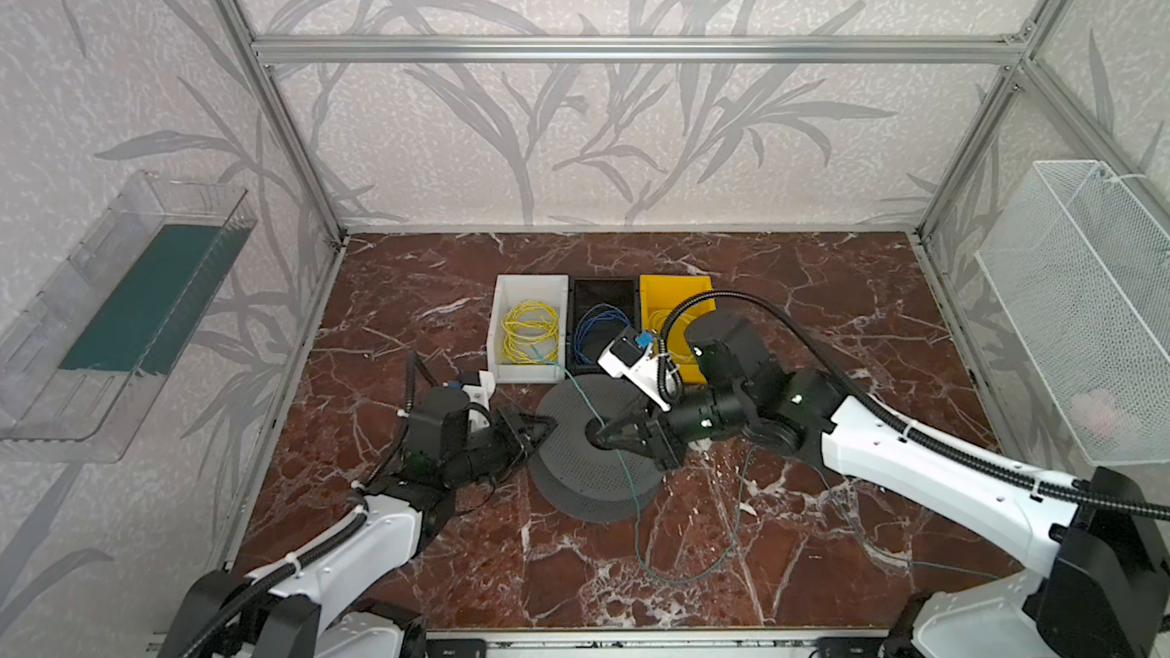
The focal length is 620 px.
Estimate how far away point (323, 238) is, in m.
1.247
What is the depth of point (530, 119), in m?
1.092
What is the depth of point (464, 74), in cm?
101.9
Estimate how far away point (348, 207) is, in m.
1.233
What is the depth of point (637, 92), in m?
1.058
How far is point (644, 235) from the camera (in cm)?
123.6
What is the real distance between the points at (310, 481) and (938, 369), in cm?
100.9
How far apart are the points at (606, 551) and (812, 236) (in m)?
0.732
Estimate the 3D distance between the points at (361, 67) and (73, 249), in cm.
49.6
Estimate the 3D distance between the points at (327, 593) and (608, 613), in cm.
43.0
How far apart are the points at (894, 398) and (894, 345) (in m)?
0.104
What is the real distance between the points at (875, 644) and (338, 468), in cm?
76.9
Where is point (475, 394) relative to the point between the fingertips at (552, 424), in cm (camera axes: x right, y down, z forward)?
-9.8, -4.9, -4.1
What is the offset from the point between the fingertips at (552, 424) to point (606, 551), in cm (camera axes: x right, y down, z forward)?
7.5, 17.1, -1.5
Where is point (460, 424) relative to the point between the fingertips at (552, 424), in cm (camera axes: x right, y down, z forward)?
-8.8, -3.7, -16.7
